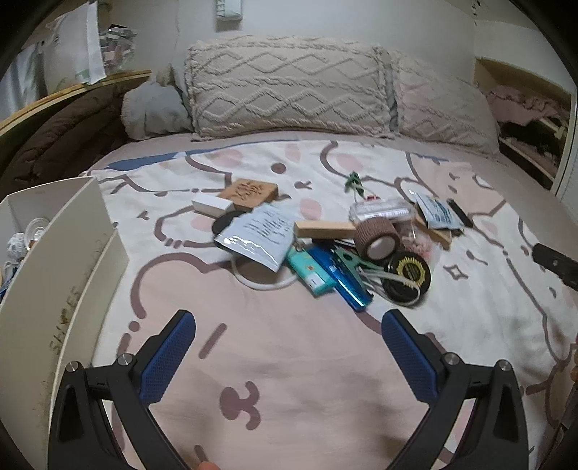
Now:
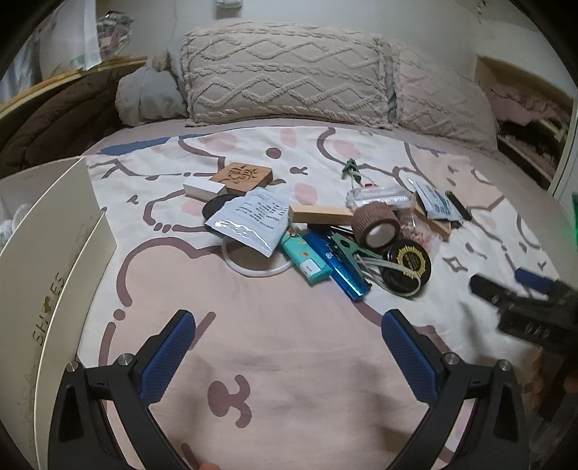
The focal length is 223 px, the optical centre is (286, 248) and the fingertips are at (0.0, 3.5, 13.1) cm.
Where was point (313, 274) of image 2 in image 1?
[317, 286]
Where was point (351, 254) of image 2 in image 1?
[353, 266]
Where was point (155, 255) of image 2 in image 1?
[167, 270]
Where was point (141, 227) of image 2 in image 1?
[152, 243]
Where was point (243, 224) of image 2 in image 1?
[251, 240]
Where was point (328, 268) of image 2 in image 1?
[332, 280]
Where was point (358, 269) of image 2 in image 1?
[360, 281]
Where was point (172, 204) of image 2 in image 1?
[182, 220]
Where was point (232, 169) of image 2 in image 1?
[238, 186]
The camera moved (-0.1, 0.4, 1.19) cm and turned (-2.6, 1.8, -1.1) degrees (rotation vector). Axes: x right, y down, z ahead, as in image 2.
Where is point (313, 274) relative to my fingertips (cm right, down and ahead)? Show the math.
Match in image 1: (317, 286)
Lens distortion: small
Corrected for the turn = (317, 286) rotated by (2.6, -1.8, 1.1) degrees = (309, 276)
Shift in x = 309 - 313 = -4 px, too small to triangulate
Estimated depth ≈ 17.7 cm
Right of the camera = (x - centre x) · depth / focal length = (313 - 286) · 17.7 / 223 = 2.1 cm
Down from the camera = (y - centre y) · depth / focal length = (274 - 248) · 17.7 / 223 = 2.1 cm
From the fingertips = (right, down, depth) - fingertips = (2.1, 2.1, 17.7) - (0.0, 3.5, 13.1) = (2.1, -1.4, 4.6) cm
If I closed now, would that point be between the fingertips? no
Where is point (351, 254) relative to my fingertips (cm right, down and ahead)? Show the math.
Match in image 1: (353, 266)
Lens distortion: small
Corrected for the turn = (353, 266) rotated by (2.6, -1.8, 1.1) degrees = (345, 257)
Shift in x = 345 - 351 = -6 px, too small to triangulate
Estimated depth ≈ 18.3 cm
Right of the camera ≈ 5.5 cm
Down from the camera ≈ 0.5 cm
From the fingertips = (right, down, depth) - fingertips = (5.5, 0.5, 18.3) - (0.0, 3.5, 13.1) = (5.5, -3.0, 5.2) cm
If I closed now, would that point be between the fingertips? no
